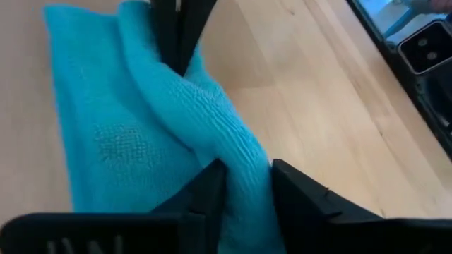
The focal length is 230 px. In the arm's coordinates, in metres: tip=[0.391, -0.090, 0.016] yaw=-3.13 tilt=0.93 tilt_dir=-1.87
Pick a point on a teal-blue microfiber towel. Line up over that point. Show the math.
Teal-blue microfiber towel: pixel (151, 122)
Where the gripper would land: (249, 168)
Error right in the picture ~ -0.047 m
Error up in the picture ~ 0.024 m
Picture right, in the arm's axes = (cos(yaw), sin(yaw)) = (cos(-3.13), sin(-3.13)) = (-1.000, -0.012)
Picture up, in the arm's axes = (-sin(yaw), cos(yaw)) = (0.012, -1.000)
Move = error right * picture right + error up * picture up = -0.047 * (-1.000, -0.012) + 0.024 * (0.012, -1.000) = (0.047, -0.023) m
Goal = tip + move = (0.391, -0.090) + (0.047, -0.023) = (0.438, -0.113) m
Distance to move = sqrt(0.047**2 + (-0.023)**2) = 0.052 m
Lined up to begin with (within 0.02 m)? 0.052 >= 0.02, so no
